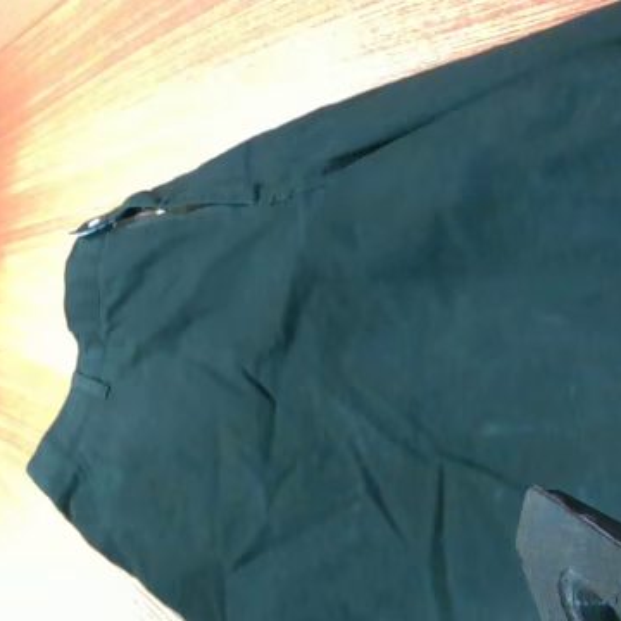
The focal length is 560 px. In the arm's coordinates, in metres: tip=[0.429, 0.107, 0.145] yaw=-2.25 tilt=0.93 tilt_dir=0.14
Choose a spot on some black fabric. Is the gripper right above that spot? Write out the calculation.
Black fabric: at (466, 301)
Where the gripper would land: (558, 450)
Error right in the image ≈ -0.031 m
Error up in the image ≈ 0.059 m
Image right, in the arm's axes = (cos(yaw), sin(yaw)) = (cos(-2.25), sin(-2.25)) = (-0.628, -0.778)
Image up, in the arm's axes = (-sin(yaw), cos(yaw)) = (0.778, -0.628)
Move = error right × image right + error up × image up = -0.031 × (-0.628, -0.778) + 0.059 × (0.778, -0.628) = (0.065, -0.013) m
New position = tip + move = (0.429, 0.107) + (0.065, -0.013) = (0.494, 0.094) m
Length of the move = √(0.065² + (-0.013)²) = 0.066 m
Lined up (within 0.02 m)? 0.066 ≥ 0.02, so no
